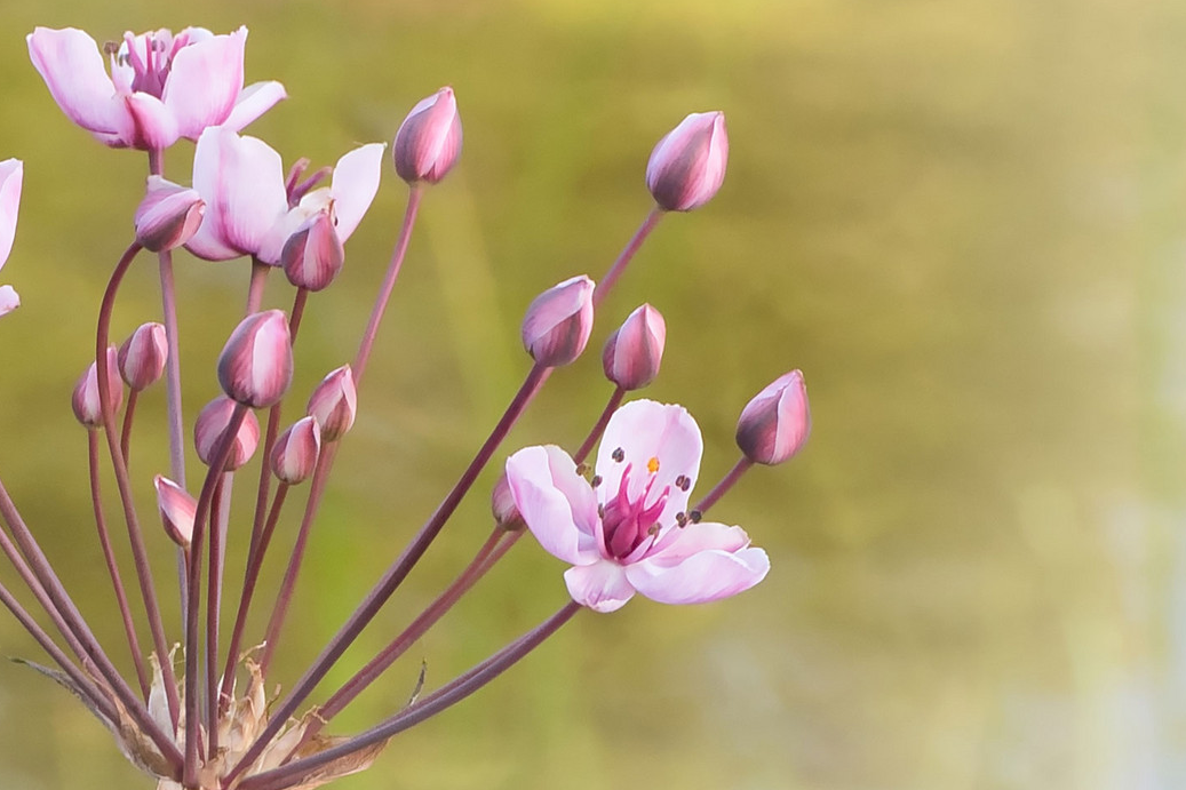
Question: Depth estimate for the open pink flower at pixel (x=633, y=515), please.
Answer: Roughly 190 mm.

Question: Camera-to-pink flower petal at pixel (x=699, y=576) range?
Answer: Roughly 178 mm.

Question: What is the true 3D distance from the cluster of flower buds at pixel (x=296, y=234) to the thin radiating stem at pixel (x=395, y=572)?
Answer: Roughly 33 mm.

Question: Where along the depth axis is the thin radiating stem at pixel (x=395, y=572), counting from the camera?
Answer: Roughly 182 mm.

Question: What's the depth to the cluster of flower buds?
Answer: Roughly 186 mm.

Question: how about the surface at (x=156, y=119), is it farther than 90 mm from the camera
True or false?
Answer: True.

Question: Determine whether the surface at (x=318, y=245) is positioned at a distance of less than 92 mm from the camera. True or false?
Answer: False.

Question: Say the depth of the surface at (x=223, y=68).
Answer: Roughly 196 mm.

